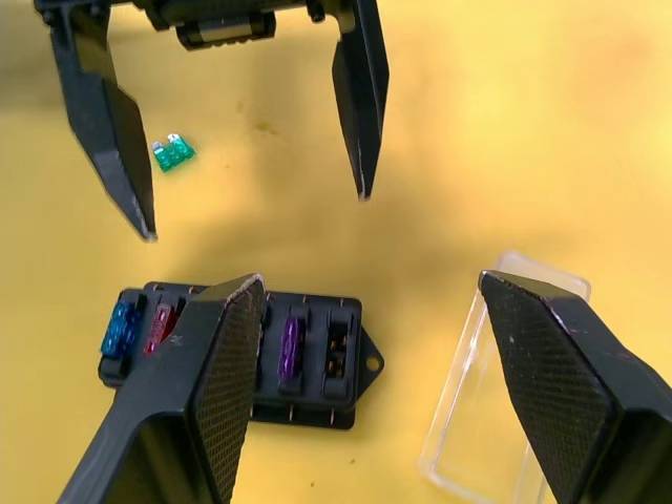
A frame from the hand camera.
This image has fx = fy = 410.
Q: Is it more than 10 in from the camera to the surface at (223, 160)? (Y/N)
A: N
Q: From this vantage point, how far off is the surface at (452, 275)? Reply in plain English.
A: 7.0 in or so.
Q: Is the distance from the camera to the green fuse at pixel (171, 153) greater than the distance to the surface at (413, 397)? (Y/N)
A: Y
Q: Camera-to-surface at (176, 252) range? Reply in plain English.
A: The surface at (176, 252) sits about 7.0 in away.
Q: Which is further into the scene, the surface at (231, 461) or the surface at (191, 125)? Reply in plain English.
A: The surface at (191, 125) is the farther one.
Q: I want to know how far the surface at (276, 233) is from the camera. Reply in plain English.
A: That's 7.2 in.
